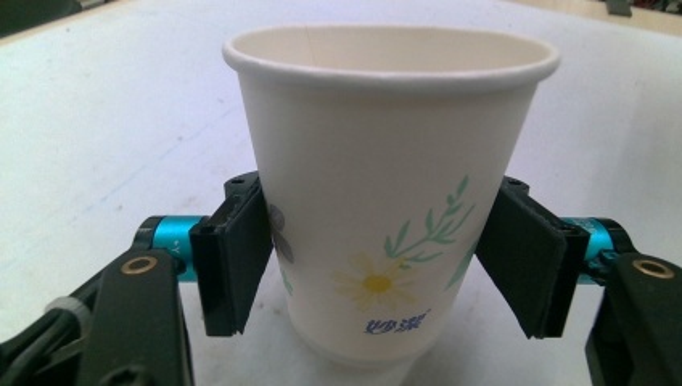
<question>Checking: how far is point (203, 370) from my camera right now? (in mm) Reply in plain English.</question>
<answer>Maybe 110 mm.</answer>
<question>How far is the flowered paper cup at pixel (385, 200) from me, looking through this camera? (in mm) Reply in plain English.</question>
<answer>About 61 mm.</answer>
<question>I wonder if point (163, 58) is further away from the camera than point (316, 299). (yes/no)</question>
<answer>yes</answer>
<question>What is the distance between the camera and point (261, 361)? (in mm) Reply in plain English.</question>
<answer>112 mm.</answer>
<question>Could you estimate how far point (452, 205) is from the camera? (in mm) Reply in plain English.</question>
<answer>Depth: 65 mm.</answer>
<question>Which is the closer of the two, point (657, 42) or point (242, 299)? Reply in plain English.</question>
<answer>It's point (242, 299).</answer>
